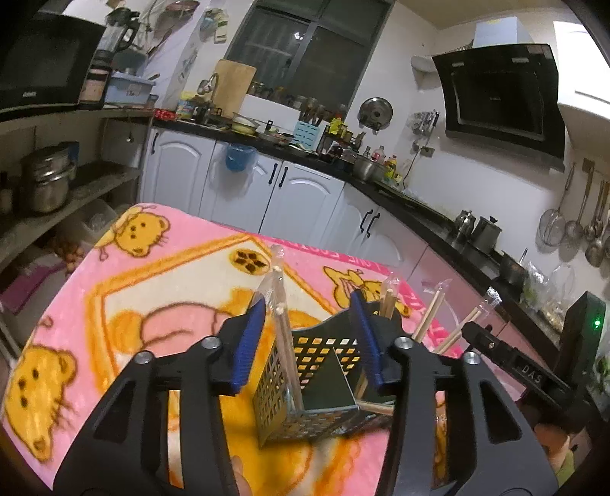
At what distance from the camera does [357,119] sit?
5.718 ft

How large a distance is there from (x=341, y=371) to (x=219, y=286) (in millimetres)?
263

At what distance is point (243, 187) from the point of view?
1.32m

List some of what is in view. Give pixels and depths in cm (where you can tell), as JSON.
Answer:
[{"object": "dark perforated utensil holder", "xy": [275, 393], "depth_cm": 16.2}, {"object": "pink bear blanket", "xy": [153, 290], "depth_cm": 30.1}, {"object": "black counter", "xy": [419, 218]}]

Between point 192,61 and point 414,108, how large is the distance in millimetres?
1906

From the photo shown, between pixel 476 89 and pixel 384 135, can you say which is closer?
pixel 476 89

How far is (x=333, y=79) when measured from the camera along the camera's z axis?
5.384 ft

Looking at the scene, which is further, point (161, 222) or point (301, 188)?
point (301, 188)

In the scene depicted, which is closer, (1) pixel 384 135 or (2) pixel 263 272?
(2) pixel 263 272

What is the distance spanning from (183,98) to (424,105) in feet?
6.44

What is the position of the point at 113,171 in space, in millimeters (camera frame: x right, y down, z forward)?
(-1044, -389, 925)

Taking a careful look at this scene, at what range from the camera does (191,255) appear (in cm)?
41.9

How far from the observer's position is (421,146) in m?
1.55

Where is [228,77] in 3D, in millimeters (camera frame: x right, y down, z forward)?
(-574, -1250, 1389)

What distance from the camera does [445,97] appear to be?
1109mm

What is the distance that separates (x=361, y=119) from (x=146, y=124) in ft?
5.29

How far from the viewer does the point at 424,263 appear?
70.8cm

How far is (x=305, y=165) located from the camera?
52.28 inches
